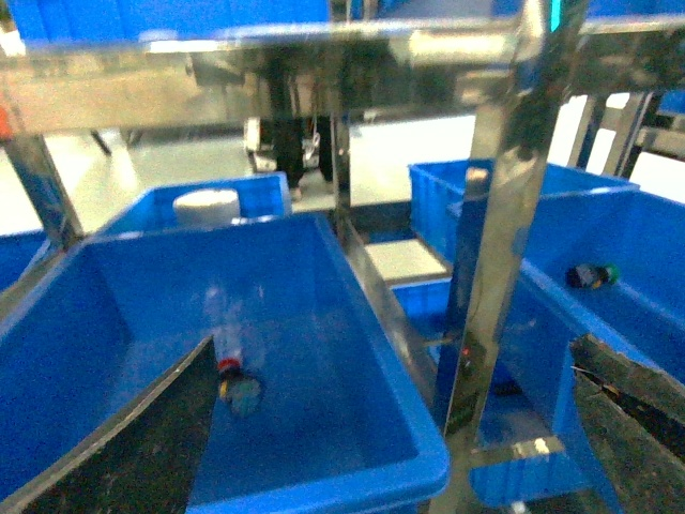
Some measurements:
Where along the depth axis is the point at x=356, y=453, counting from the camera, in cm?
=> 46.7 cm
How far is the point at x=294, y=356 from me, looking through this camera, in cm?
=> 61.6 cm
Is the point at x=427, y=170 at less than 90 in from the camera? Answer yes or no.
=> yes
